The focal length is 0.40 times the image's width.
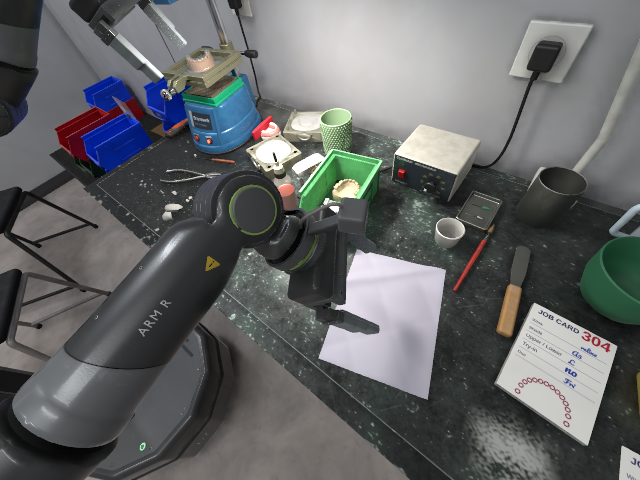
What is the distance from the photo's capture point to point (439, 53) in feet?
1.827

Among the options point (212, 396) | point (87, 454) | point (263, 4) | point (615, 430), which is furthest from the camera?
point (212, 396)

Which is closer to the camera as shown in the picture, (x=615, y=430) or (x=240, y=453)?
(x=615, y=430)

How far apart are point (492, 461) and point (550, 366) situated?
0.151 metres

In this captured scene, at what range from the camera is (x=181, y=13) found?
0.959 metres

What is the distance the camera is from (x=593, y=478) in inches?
12.49

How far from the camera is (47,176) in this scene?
203.2 centimetres

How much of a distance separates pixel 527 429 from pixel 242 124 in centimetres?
86.1

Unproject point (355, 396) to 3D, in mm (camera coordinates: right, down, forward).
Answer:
(52, 227, 395)

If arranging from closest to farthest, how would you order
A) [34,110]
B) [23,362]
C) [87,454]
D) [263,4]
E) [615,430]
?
[87,454], [615,430], [263,4], [23,362], [34,110]

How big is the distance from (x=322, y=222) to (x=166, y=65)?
4.882 ft

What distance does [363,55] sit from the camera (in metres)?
0.658

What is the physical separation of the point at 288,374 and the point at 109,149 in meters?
1.162

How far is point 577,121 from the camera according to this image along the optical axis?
497mm

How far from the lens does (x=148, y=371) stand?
0.644ft

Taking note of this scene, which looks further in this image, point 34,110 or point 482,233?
point 34,110

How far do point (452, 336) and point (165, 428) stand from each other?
91.1 cm

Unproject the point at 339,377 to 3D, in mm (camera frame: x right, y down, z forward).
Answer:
(30, 208, 412)

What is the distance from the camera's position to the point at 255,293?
20.15 inches

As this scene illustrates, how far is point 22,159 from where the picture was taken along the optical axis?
188.9cm

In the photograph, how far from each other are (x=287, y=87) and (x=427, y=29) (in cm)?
48.2

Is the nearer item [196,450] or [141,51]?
[196,450]

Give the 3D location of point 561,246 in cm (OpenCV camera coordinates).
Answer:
(43.3, 1.2, 48.9)
